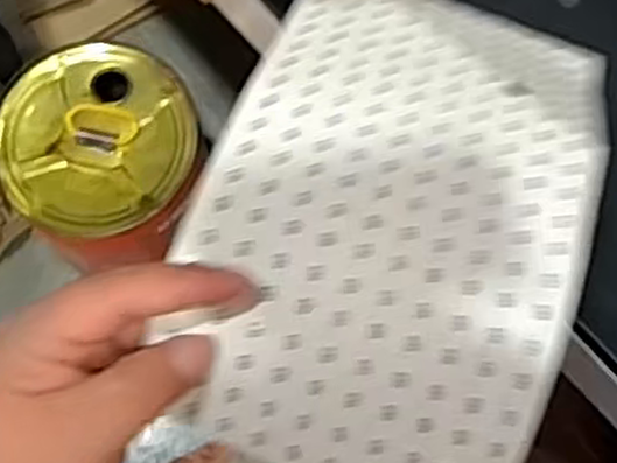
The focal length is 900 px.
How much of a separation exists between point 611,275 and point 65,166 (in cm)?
81.1

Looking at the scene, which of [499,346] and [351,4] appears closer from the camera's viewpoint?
[499,346]

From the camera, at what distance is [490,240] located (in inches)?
12.56

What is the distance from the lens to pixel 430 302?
311 mm

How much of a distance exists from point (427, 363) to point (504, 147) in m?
0.089

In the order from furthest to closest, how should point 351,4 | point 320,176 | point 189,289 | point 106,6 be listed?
1. point 106,6
2. point 351,4
3. point 320,176
4. point 189,289

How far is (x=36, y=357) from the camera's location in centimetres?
29.2

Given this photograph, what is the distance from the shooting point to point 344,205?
32.2 centimetres

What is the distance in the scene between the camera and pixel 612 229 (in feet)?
1.304

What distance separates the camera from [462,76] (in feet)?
1.199

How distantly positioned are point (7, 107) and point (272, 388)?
0.883 metres

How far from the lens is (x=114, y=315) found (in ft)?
0.955

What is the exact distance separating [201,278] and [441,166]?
0.326 ft

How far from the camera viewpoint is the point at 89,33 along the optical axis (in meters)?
1.428

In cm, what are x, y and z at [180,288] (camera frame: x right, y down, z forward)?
(-4.1, 1.8, 29.2)

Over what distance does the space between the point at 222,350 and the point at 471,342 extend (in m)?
0.085

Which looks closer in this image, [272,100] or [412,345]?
[412,345]

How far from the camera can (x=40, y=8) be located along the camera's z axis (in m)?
1.369

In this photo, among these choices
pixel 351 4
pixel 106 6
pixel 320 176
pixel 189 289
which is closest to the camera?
pixel 189 289

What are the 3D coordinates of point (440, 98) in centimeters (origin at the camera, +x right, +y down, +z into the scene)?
(5.2, -5.2, 35.4)

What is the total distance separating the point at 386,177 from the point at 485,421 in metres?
0.092

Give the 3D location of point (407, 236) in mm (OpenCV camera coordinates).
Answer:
(35, 2, 318)
